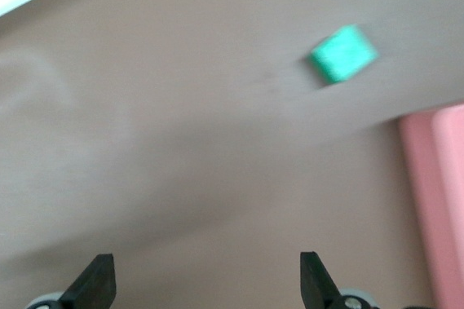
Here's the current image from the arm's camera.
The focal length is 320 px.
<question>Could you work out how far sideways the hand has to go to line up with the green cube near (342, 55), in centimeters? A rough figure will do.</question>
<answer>14 to the right</answer>
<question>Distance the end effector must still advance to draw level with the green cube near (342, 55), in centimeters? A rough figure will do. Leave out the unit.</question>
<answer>22</answer>
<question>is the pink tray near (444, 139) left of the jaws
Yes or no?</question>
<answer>No.</answer>
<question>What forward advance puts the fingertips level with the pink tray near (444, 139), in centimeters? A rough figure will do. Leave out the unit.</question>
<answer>16</answer>
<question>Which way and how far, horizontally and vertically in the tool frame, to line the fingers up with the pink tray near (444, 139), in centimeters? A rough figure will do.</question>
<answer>23 to the right / 4 up</answer>
